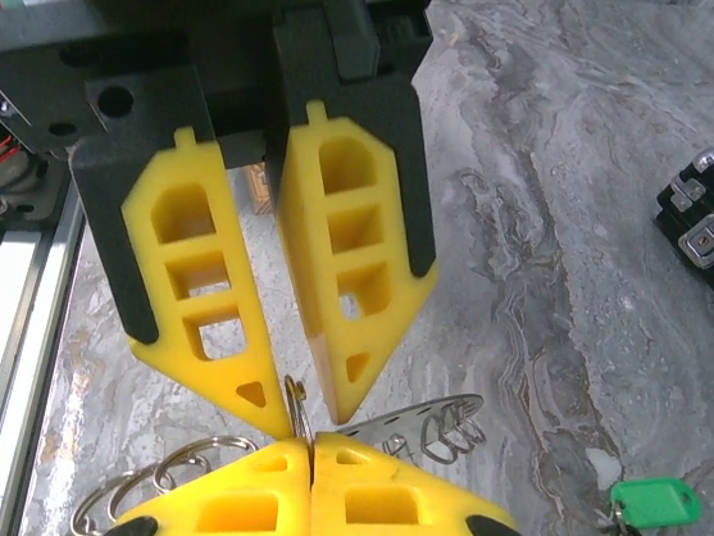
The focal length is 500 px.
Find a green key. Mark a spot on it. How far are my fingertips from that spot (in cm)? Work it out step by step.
Where the fingertips would meet: pixel (311, 462), depth ~ 9.3 cm
Green key: pixel (653, 503), depth ~ 25.4 cm
Ahead = object depth - fingertip depth = 25.4 - 9.3 = 16.1 cm
Right of the fingertips ~ 17.7 cm
Down from the fingertips ~ 8.3 cm
Straight-line distance = sqrt(ahead**2 + right**2 + down**2) = sqrt(16.1**2 + 17.7**2 + 8.3**2) = 25.3 cm
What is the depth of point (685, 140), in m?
0.446
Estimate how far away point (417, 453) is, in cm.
25.7
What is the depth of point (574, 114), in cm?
45.0
